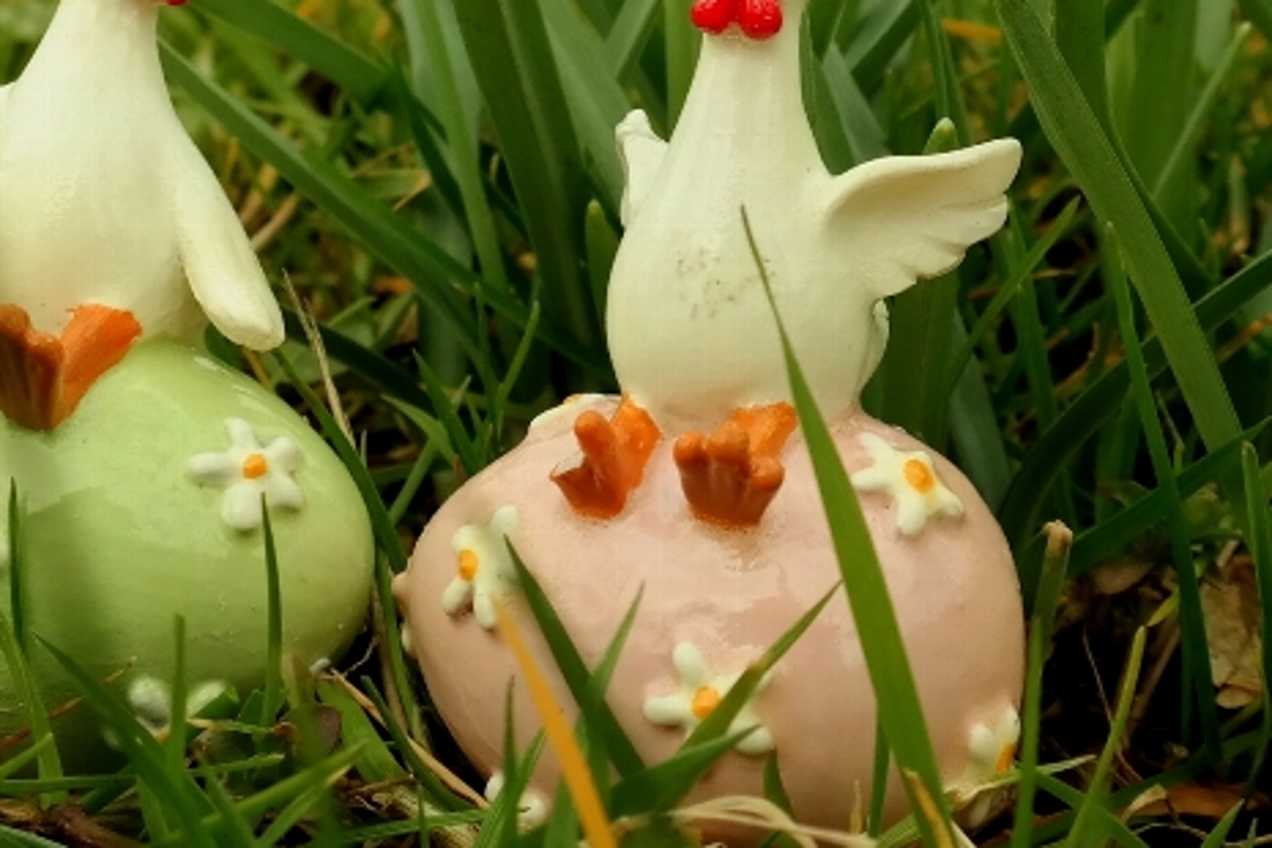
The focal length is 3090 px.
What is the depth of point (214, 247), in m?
0.239
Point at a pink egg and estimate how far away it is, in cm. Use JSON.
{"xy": [726, 614], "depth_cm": 21.9}
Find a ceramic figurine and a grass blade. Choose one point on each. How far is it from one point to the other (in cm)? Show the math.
Ceramic figurine: at (734, 439), depth ≈ 21.7 cm
Grass blade: at (863, 578), depth ≈ 20.6 cm
Difference across the image ≈ 1.1 cm
Depth difference = 21.7 - 20.6 = 1.1 cm
Distance = √(difference across the image² + depth difference²) = √(1.1² + 1.1²) = 1.6 cm
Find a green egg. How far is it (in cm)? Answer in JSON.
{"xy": [75, 548], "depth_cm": 22.7}
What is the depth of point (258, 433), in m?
0.235
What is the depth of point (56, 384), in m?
0.228
